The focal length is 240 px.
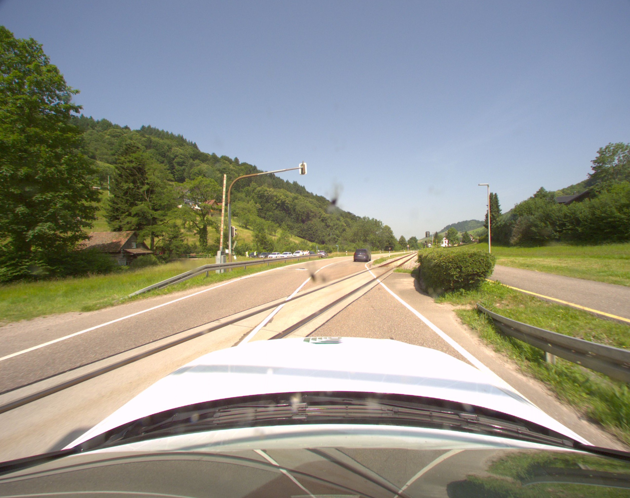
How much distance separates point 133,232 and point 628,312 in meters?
56.1

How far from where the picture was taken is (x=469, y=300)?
599 centimetres

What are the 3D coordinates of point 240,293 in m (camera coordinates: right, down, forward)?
(-2.62, 1.51, 7.86)

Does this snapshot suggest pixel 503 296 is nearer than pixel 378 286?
Yes

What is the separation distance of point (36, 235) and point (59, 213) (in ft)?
7.66

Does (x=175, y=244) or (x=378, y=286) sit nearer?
(x=378, y=286)

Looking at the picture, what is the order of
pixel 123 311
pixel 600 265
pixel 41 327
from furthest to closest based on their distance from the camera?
1. pixel 600 265
2. pixel 123 311
3. pixel 41 327

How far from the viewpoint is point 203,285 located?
30.5ft

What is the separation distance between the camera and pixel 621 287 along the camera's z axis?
605cm

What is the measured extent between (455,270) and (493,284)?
163 centimetres

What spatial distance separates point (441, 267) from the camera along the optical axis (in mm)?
6774

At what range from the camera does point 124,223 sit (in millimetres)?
42954

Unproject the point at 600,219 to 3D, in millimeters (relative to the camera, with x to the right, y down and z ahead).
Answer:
(54305, -5437, 45557)

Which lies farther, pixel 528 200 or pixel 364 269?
pixel 528 200

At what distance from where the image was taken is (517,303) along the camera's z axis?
5.28 metres

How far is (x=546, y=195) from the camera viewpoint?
236ft

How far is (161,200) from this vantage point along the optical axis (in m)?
47.3

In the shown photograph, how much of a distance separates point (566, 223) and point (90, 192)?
8152 cm

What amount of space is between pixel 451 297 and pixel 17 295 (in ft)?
64.3

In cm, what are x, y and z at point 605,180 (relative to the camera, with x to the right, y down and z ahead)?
(6376, -1472, 5263)

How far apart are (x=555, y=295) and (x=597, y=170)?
79996 millimetres

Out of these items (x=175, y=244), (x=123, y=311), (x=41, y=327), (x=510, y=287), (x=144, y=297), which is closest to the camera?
(x=41, y=327)

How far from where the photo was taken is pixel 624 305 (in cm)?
451
